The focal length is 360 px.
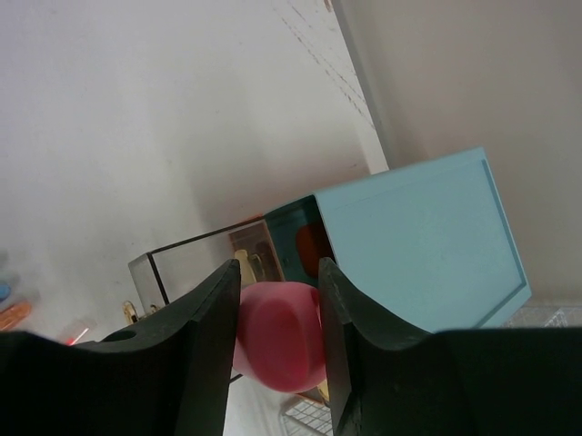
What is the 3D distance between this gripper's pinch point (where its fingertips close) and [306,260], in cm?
14.6

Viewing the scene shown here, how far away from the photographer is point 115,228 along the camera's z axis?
295 millimetres

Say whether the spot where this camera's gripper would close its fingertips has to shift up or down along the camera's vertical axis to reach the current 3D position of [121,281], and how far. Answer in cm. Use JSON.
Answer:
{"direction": "down", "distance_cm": 3.0}

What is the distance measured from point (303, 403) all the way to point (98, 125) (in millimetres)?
322

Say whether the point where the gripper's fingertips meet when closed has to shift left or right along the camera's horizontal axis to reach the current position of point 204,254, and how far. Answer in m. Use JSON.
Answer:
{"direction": "left", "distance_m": 0.077}

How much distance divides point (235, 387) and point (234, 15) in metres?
0.39

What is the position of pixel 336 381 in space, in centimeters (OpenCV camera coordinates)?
(1.1, 4.0, 8.8)

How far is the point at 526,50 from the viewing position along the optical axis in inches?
14.49

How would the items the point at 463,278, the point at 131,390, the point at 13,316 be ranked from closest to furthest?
the point at 131,390, the point at 13,316, the point at 463,278

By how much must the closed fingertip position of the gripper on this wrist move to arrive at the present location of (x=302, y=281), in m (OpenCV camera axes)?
(0.013, 0.030, 0.141)

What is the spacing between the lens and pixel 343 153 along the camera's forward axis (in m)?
0.46

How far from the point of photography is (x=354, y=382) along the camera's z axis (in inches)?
2.51

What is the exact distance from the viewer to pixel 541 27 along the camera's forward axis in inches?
13.98

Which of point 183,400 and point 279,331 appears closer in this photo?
point 183,400

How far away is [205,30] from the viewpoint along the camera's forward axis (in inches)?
14.95

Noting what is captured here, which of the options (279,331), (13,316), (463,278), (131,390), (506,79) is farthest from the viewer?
(506,79)

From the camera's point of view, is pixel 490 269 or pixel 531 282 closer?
pixel 490 269

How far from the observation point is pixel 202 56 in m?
0.37

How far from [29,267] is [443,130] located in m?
0.46

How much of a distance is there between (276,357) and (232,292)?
0.095ft

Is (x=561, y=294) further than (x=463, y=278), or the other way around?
(x=561, y=294)

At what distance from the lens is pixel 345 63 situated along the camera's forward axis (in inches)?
19.38

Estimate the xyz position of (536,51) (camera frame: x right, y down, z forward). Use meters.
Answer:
(0.248, -0.173, 0.363)

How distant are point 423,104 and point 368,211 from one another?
289 millimetres

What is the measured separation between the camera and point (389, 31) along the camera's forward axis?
485 mm

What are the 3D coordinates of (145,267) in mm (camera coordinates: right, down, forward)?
(-75, 24, 182)

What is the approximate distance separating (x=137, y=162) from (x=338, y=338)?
287mm
